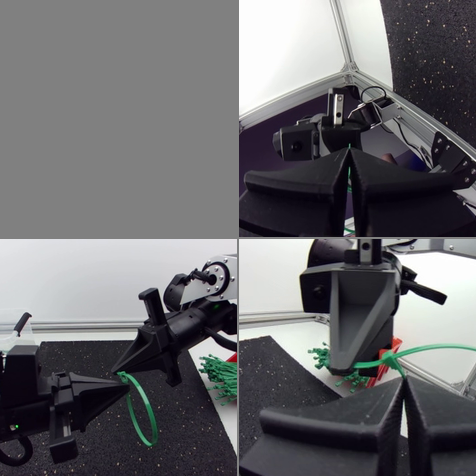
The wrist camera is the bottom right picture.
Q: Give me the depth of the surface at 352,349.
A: Roughly 112 mm.
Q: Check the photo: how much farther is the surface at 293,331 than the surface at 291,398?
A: Roughly 306 mm.
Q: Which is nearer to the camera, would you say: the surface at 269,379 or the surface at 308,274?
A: The surface at 308,274.
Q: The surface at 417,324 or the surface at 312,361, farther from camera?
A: The surface at 417,324.
